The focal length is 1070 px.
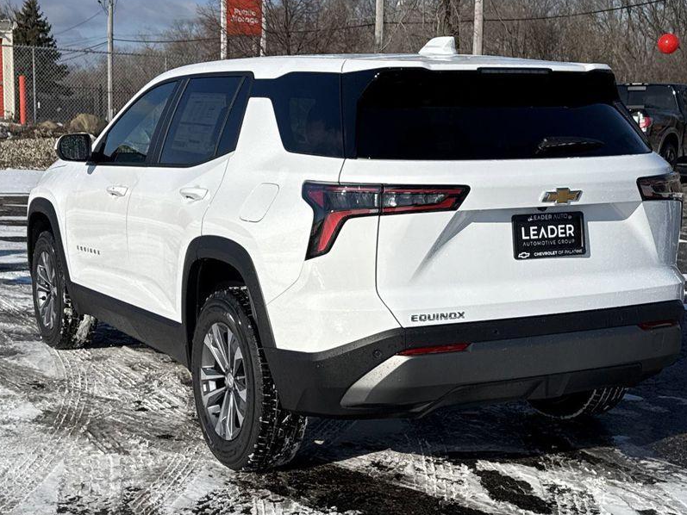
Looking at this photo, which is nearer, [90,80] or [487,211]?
[487,211]

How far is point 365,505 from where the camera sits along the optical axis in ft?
14.4

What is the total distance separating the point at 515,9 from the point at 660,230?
5368 cm

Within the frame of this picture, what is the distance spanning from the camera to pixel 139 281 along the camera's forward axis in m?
5.71

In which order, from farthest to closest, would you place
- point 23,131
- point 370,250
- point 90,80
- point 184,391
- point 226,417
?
1. point 90,80
2. point 23,131
3. point 184,391
4. point 226,417
5. point 370,250

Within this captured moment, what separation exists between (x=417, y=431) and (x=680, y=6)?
62602mm

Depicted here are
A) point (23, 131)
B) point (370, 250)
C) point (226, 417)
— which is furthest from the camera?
point (23, 131)

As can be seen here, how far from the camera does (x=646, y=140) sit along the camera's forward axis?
491 centimetres

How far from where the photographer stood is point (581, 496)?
450 cm

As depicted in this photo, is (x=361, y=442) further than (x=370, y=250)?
Yes

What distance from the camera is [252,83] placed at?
4969mm

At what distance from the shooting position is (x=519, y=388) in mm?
4326

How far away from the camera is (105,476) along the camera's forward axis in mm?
4732

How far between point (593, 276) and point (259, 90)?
1716 millimetres

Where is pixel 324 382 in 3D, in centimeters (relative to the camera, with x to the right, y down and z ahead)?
(-7, 49, 421)

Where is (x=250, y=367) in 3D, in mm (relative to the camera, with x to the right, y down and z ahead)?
(-395, 467, 4539)

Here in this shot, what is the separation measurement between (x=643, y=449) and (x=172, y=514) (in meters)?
2.32

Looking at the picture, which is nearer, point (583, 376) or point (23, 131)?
point (583, 376)

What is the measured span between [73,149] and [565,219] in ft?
11.2

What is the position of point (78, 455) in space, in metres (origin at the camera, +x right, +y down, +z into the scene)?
(-1.25, 0.93, 5.02)

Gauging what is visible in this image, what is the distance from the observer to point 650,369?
4676mm

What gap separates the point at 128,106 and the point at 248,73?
1507mm

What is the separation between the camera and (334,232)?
4090mm
